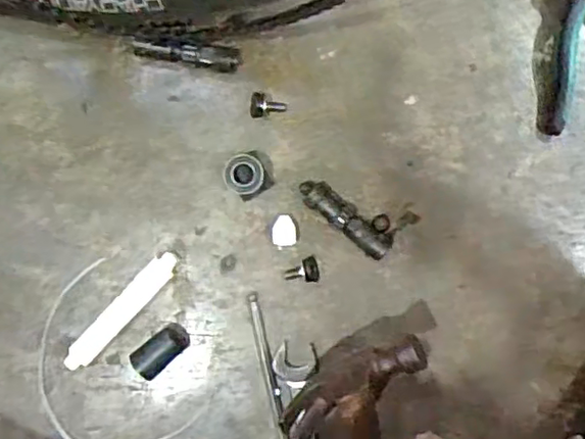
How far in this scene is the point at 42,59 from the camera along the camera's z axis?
54.7 cm

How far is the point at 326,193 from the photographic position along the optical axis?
1.702 ft

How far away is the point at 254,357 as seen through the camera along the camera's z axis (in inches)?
20.51

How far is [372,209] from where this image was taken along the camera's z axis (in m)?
0.526

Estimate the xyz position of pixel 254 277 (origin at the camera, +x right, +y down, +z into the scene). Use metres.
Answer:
(-0.031, 0.047, 0.528)

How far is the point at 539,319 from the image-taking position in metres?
0.521

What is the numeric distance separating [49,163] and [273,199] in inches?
7.43

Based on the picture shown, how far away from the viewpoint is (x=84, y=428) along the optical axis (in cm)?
52.7

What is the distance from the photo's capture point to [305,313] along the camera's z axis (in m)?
0.522

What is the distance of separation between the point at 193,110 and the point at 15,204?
0.541ft

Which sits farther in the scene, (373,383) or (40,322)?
(40,322)

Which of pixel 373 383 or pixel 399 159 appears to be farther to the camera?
pixel 399 159

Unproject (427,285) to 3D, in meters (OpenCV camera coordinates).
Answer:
(0.109, 0.053, 0.523)

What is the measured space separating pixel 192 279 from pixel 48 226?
0.134 m

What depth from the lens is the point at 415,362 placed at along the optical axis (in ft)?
1.386

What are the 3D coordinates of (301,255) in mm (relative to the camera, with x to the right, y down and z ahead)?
(8, 29, 523)

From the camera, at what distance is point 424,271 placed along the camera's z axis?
0.522m

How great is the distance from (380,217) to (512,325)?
0.137 m

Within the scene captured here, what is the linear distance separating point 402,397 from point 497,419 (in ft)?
0.265

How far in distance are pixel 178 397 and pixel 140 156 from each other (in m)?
0.199
